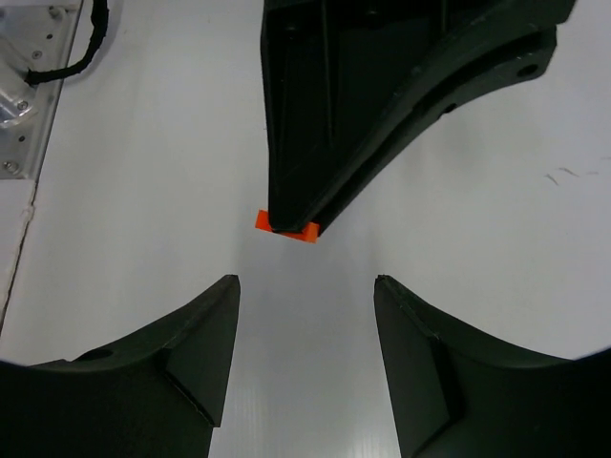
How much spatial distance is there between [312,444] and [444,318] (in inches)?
8.49

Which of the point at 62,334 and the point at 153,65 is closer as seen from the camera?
the point at 62,334

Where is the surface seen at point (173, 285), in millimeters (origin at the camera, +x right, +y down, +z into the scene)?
(-114, 43, 308)

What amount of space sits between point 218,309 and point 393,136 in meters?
0.089

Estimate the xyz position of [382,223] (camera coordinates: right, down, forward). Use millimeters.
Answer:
(59, -8, 318)

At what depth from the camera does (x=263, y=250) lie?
31.5cm

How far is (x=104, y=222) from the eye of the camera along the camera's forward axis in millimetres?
327

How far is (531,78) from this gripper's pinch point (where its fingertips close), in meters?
0.126

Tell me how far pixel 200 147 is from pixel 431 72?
269 mm

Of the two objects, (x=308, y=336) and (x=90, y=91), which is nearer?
(x=308, y=336)

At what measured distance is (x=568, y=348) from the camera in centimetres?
28.3

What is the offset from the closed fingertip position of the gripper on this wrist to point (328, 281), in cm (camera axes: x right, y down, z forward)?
(1.6, 1.7, 15.6)

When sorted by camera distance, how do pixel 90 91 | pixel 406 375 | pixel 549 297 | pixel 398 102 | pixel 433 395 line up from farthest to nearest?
pixel 90 91, pixel 549 297, pixel 398 102, pixel 406 375, pixel 433 395

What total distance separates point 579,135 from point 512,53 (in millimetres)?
267

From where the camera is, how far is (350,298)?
0.300m

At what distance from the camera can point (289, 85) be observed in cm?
14.1

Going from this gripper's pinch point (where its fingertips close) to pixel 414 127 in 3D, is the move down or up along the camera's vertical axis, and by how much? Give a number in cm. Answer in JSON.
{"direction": "up", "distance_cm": 6.3}

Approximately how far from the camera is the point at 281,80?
14.0 cm

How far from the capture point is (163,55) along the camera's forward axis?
0.383 metres

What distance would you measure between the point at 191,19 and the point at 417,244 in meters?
0.332

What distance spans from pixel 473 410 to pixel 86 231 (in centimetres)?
34.7

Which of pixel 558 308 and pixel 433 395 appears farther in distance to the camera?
pixel 558 308

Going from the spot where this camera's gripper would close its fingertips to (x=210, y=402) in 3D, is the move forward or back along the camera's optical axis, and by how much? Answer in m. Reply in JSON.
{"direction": "back", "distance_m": 0.041}

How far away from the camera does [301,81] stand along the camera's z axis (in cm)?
13.9

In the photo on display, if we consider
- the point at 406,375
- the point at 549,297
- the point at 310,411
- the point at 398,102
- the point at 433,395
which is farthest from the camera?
the point at 549,297

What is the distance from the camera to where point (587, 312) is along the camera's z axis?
29.1 cm

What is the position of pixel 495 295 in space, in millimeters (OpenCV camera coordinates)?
(145, 49, 298)
